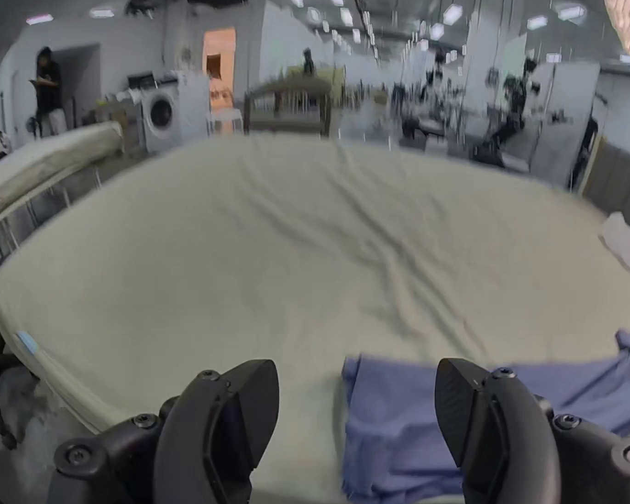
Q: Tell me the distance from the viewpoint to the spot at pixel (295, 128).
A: The spot at pixel (295, 128) sits about 1613 millimetres away.
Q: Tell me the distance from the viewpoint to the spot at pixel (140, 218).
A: The spot at pixel (140, 218) sits about 456 millimetres away.
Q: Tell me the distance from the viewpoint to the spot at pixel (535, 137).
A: The spot at pixel (535, 137) sits about 2495 millimetres away.
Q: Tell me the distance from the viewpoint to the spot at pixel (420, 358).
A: The spot at pixel (420, 358) sits about 244 millimetres away.
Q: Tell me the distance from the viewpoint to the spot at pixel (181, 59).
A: The spot at pixel (181, 59) sits about 5605 millimetres away.
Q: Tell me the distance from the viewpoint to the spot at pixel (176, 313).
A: The spot at pixel (176, 313) sits about 285 millimetres away.
